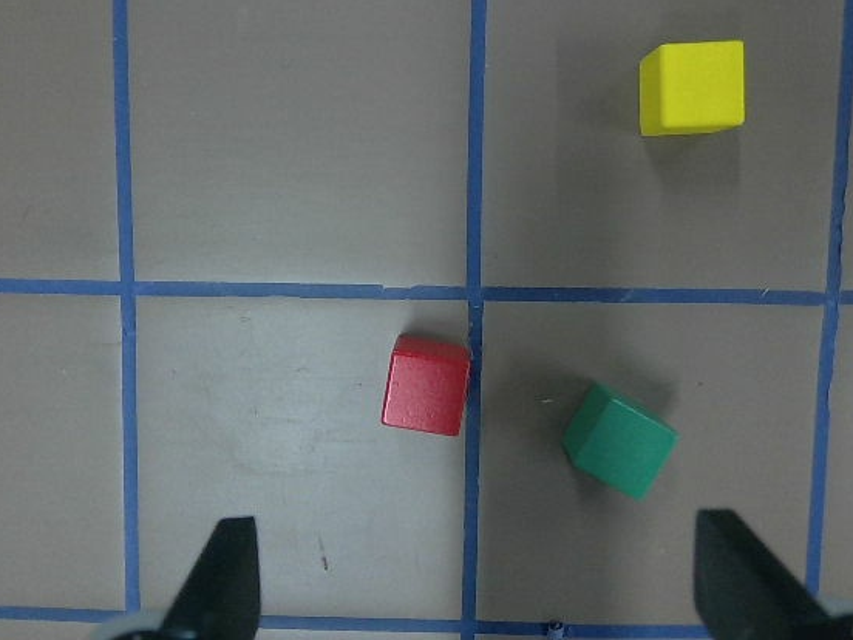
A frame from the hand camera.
**Along the gripper's pointing direction, would the red block lie beyond a 0.38 m advance? True or false?**
false

**how much left or right till im lined up with the red block**
0.003 m to the left

